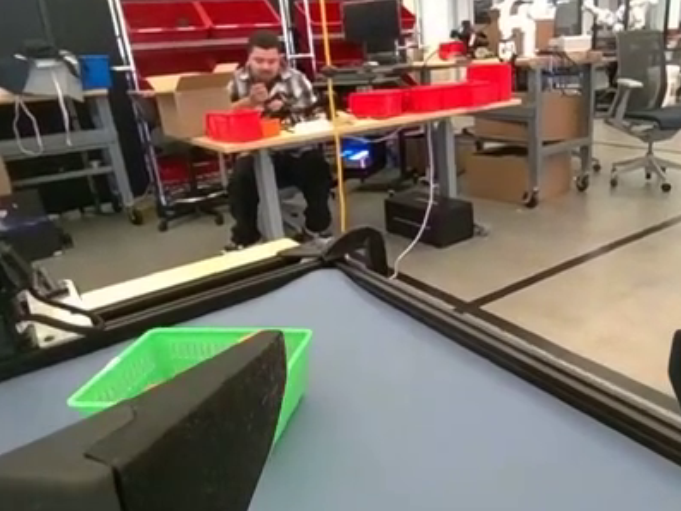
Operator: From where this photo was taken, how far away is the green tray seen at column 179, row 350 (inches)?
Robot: 20.1 in
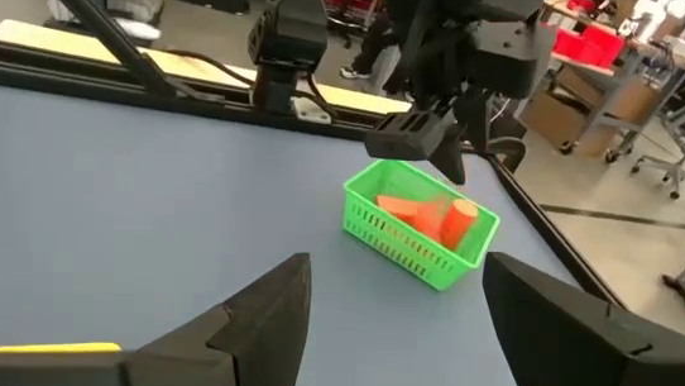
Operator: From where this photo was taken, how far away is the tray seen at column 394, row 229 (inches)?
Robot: 15.5 in
